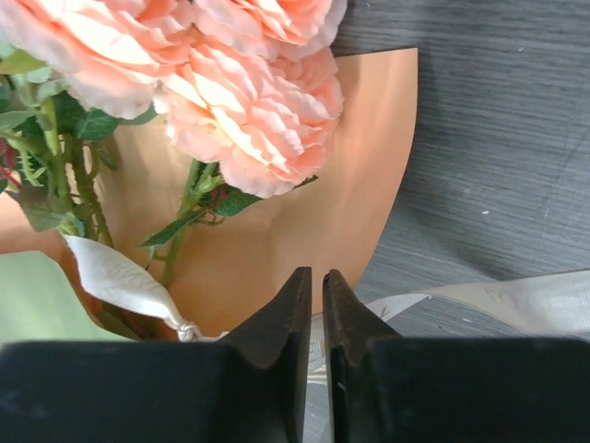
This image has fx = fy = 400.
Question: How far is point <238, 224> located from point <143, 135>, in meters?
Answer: It comes to 0.074 meters.

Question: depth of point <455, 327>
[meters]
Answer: It's roughly 0.202 meters from the lens.

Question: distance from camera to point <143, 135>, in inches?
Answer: It's about 9.2 inches away.

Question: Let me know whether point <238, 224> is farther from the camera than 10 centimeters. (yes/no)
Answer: yes

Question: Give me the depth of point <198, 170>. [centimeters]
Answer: The depth is 20.7 centimeters.

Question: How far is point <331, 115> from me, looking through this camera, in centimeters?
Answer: I'd say 14.5 centimeters.

